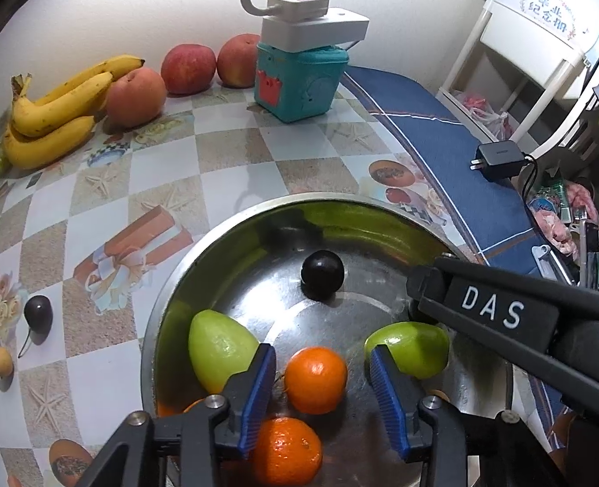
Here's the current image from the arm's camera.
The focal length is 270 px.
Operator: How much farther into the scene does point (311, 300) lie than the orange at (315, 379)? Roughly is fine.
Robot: Close to 6 cm.
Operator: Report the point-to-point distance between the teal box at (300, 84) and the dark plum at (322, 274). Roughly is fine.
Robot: approx 19 cm
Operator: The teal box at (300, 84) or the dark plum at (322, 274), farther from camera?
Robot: The teal box is the farther one.
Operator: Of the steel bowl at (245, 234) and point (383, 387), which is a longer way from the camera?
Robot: The steel bowl at (245, 234) is the more distant one.
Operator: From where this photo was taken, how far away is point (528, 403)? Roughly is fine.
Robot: Around 15 cm.
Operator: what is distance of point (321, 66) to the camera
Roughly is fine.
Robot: The depth is 23 cm.
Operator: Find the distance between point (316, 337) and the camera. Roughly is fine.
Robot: It's 16 cm away.
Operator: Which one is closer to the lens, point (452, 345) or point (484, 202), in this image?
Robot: Going with point (452, 345).
